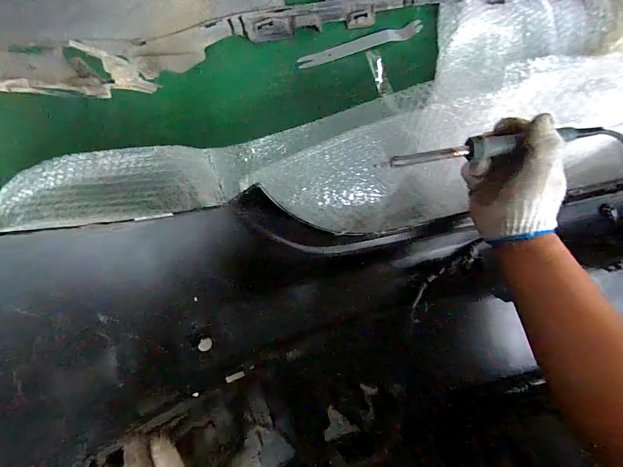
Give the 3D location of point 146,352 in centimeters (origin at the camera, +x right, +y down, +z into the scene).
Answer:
(-20.6, 14.8, 35.8)

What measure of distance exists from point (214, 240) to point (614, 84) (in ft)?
1.70

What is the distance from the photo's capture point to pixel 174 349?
0.38m

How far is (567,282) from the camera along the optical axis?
321mm

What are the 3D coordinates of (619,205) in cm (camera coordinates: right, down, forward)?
(46.6, -4.2, 43.5)

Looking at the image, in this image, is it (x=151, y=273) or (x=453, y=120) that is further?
(x=453, y=120)

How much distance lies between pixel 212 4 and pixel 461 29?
43.6 centimetres

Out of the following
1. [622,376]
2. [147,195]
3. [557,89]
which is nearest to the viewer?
[622,376]

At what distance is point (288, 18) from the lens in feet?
1.68

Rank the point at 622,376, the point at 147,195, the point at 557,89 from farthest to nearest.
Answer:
the point at 147,195, the point at 557,89, the point at 622,376

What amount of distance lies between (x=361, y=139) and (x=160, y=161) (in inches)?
13.24

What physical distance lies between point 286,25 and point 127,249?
0.46 m

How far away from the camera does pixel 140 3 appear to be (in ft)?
1.34

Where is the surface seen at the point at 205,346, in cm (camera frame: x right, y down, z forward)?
(-14.9, 15.9, 40.3)

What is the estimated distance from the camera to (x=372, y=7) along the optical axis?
0.52 meters

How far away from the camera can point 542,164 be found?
29.2cm

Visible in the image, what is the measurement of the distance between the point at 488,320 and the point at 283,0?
0.62 metres

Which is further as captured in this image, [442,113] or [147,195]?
[147,195]

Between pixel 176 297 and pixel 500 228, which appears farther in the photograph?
pixel 176 297

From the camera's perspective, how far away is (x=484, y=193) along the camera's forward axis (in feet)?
1.16

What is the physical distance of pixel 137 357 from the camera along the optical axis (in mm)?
351

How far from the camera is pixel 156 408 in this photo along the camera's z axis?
0.35 m

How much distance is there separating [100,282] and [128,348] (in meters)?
0.09
